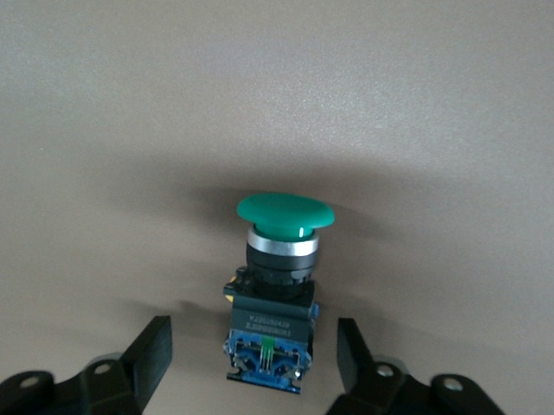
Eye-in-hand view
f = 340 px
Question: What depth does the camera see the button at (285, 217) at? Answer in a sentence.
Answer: The distance between the lens and the button at (285, 217) is 12.5 cm.

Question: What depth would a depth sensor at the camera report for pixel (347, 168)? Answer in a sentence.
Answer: Relative to the camera, pixel (347, 168) sits at a depth of 14.8 cm.

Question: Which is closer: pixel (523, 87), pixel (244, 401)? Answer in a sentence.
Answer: Of pixel (523, 87) and pixel (244, 401), the lower depth value goes to pixel (523, 87).

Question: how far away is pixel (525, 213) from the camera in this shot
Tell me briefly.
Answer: Along the camera's viewing axis, pixel (525, 213) is 14.1 cm out.

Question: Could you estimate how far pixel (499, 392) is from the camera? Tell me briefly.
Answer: In camera coordinates, pixel (499, 392) has a depth of 15.4 cm.

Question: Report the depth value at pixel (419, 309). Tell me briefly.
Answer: The scene depth at pixel (419, 309) is 15.3 cm.

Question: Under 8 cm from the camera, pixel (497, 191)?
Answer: no

